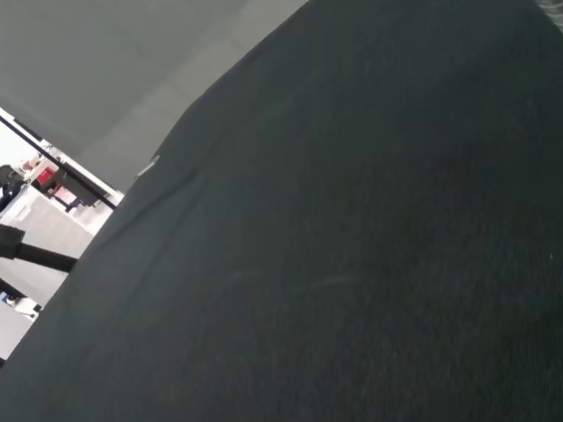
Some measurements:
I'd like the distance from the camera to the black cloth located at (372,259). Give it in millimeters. The depth is 233 mm.
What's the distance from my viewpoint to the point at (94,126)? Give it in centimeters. Approximately 195.8 cm.
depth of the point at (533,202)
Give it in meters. 0.186 m, roughly.
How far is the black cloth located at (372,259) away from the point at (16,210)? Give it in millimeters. I get 2510 mm.
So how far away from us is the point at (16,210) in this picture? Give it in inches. Roughly 98.1 in.
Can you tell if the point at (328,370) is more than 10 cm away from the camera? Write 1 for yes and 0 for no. 1
